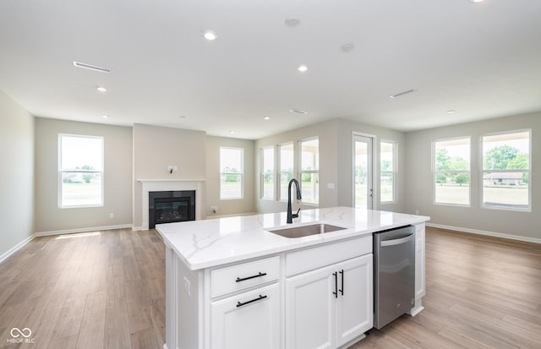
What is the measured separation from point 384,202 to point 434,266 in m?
3.07

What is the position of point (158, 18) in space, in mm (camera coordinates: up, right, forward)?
(1298, -930, 2049)

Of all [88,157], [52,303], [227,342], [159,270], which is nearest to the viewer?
[227,342]

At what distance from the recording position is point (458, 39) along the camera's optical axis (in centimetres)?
235

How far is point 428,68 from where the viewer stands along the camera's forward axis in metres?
2.98

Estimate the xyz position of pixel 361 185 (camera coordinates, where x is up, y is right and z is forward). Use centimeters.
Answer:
(-27, 222, 602)

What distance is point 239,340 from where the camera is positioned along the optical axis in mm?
1319

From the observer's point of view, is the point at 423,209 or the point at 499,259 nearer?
the point at 499,259

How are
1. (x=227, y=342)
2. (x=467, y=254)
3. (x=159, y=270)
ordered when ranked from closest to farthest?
1. (x=227, y=342)
2. (x=159, y=270)
3. (x=467, y=254)

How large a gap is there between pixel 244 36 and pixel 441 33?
181cm

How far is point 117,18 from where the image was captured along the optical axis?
2.04 m

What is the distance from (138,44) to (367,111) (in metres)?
4.12

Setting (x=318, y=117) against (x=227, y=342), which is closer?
(x=227, y=342)

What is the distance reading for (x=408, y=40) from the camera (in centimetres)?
237

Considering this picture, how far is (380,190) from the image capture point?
641 centimetres

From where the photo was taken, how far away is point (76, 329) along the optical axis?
2.13 metres

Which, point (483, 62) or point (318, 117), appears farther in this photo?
point (318, 117)

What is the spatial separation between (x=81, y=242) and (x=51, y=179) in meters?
1.89

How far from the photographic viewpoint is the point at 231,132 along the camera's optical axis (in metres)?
7.21

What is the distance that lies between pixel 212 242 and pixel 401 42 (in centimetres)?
254

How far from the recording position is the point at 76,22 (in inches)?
82.8

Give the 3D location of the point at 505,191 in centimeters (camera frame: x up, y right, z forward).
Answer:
(-37, 507, 533)

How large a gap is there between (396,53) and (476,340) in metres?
2.72
